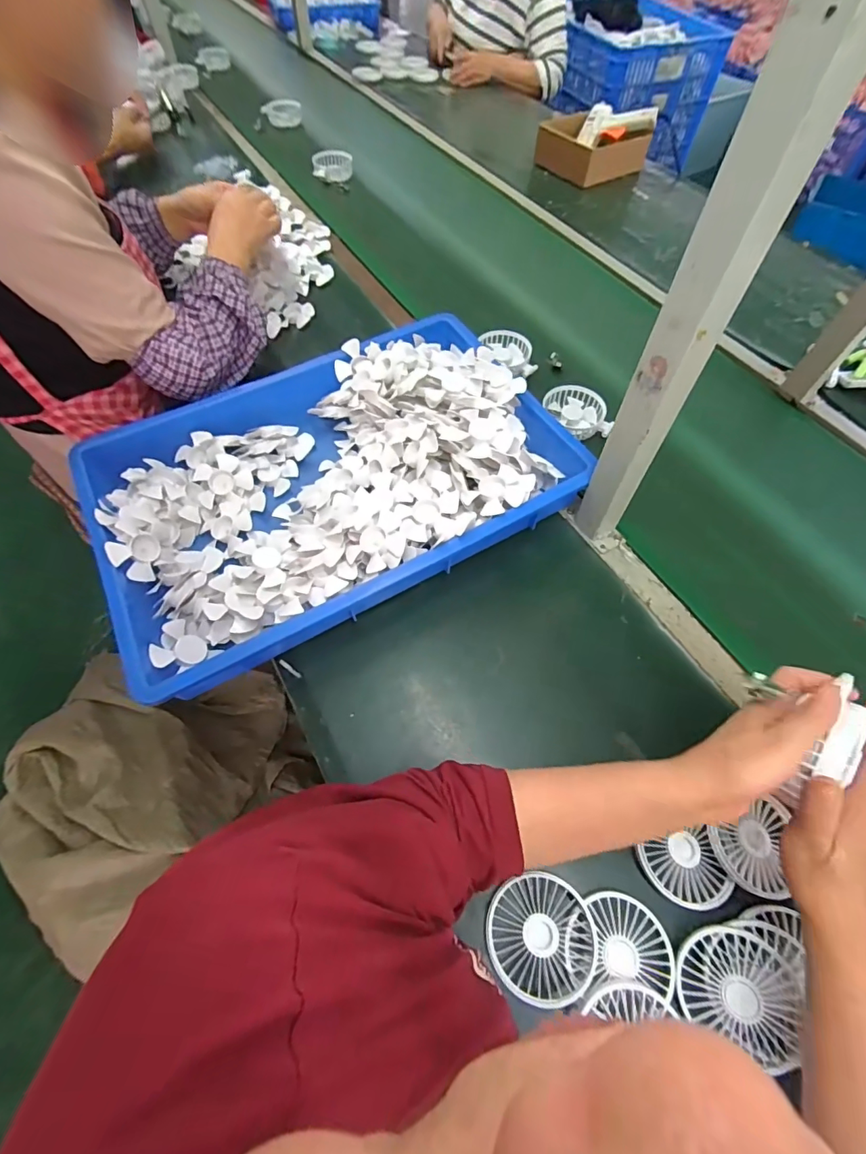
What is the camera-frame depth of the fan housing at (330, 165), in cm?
106.6
